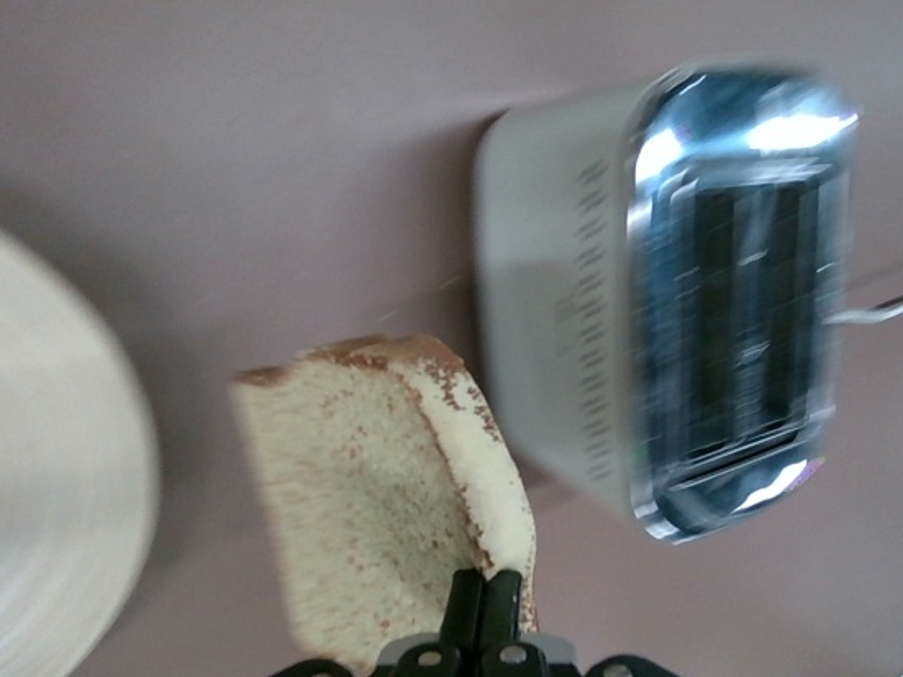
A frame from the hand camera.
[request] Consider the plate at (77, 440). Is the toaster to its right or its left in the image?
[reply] Right
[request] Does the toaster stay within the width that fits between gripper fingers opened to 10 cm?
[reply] No
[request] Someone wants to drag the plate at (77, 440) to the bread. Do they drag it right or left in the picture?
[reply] Right
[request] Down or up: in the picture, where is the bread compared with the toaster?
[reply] Down
